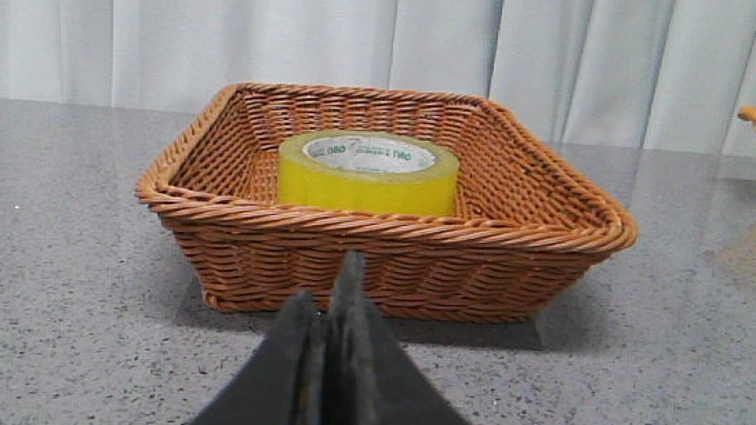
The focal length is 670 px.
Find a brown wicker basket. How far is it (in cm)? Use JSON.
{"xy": [446, 271], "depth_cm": 31.8}
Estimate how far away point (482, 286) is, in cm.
32.7
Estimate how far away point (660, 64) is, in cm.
78.4
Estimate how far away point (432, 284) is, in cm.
32.8
